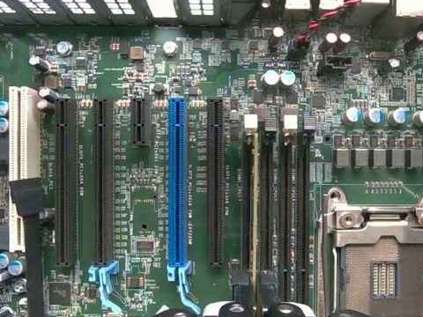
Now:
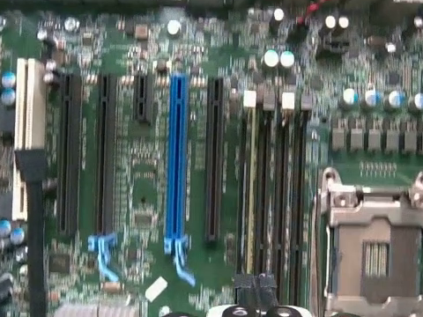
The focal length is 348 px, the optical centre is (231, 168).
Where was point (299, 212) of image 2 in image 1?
[304, 234]
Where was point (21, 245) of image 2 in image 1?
[20, 276]
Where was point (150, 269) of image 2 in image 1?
[153, 297]
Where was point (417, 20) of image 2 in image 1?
[420, 34]
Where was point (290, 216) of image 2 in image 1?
[295, 237]
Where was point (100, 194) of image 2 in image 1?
[99, 222]
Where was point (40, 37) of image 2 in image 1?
[32, 63]
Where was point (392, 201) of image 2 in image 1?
[399, 219]
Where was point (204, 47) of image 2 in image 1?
[202, 67]
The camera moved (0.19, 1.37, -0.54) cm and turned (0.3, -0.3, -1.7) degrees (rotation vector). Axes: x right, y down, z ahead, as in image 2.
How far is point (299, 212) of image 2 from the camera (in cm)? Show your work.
Same point in image 1: (304, 234)
Lens distortion: small
With the camera's turn undone = (304, 234) rotated by (-0.3, 0.3, 1.7) degrees = (304, 238)
Disparity in y = 238 - 212 = 26 px
Pixels from centre = 238 - 168 = 70 px
Depth = (focal length * move down - pixels from centre * move ahead) / disparity = (348 * 1.37 - 70 * (-0.54)) / 26 = (476.76 - (-37.8)) / 26 = 514.56 / 26 = 19.8 cm
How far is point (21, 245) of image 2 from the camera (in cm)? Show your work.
Same point in image 1: (20, 276)
Lens distortion: small
With the camera's turn undone = (20, 276) rotated by (-0.3, 0.3, 1.7) degrees = (19, 271)
Disparity in y = 271 - 245 = 26 px
Pixels from centre = 271 - 168 = 103 px
Depth = (focal length * move down - pixels from centre * move ahead) / disparity = (348 * 1.37 - 103 * (-0.54)) / 26 = (476.76 - (-55.62)) / 26 = 532.38 / 26 = 20.5 cm
